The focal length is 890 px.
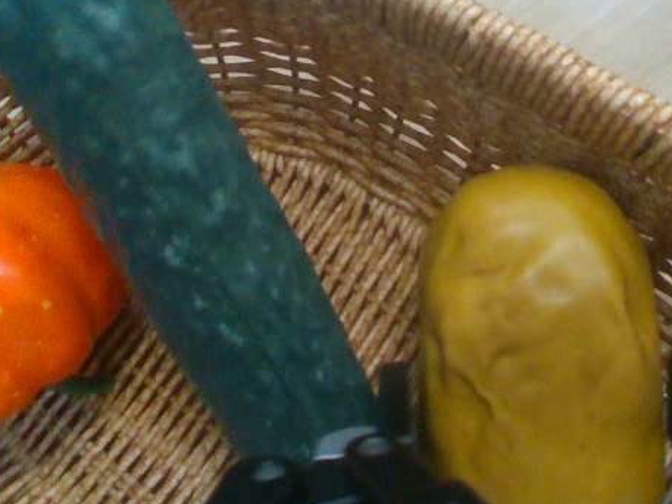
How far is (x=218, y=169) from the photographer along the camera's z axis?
18.9 centimetres

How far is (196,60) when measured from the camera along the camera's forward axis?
194 mm

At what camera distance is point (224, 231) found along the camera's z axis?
18.9cm

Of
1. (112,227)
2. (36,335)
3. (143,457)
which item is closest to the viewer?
(112,227)

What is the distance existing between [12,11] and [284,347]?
8.7 cm

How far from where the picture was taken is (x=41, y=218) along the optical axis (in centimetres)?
22.7

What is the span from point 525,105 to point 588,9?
77mm

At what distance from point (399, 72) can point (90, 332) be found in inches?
4.01

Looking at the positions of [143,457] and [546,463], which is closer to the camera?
[546,463]

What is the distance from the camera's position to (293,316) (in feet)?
0.639

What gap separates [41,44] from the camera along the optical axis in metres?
0.181

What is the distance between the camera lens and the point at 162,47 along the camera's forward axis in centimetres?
18.6

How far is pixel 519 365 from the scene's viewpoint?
0.178 metres

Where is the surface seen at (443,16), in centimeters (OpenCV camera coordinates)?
(2.2, -4.9, 18.4)

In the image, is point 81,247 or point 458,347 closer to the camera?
point 458,347

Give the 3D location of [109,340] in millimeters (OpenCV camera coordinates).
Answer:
(-67, 26, 270)

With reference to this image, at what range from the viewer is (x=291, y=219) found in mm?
261

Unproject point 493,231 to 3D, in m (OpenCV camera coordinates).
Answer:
(0.033, -0.004, 0.184)

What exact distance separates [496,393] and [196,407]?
110 millimetres

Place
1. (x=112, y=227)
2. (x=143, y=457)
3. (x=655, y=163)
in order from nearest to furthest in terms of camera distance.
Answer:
1. (x=655, y=163)
2. (x=112, y=227)
3. (x=143, y=457)

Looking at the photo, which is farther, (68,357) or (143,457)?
(143,457)

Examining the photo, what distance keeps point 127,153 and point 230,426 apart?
0.066 metres

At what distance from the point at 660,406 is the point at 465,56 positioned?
8.4 centimetres
